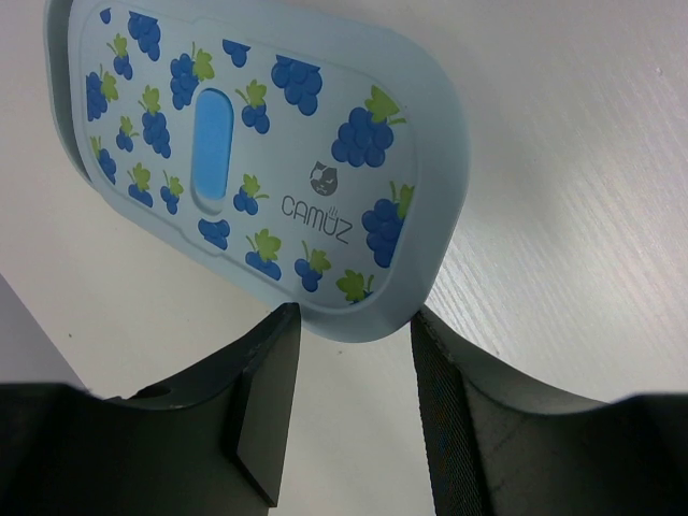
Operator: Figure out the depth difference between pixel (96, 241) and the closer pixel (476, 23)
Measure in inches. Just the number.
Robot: 5.5
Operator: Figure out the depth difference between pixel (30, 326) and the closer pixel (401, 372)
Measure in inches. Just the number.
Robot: 6.0
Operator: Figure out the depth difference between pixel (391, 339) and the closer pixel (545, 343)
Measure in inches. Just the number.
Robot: 1.3
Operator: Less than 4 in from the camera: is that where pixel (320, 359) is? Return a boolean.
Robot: false
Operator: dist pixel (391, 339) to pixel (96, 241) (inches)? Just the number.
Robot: 8.8
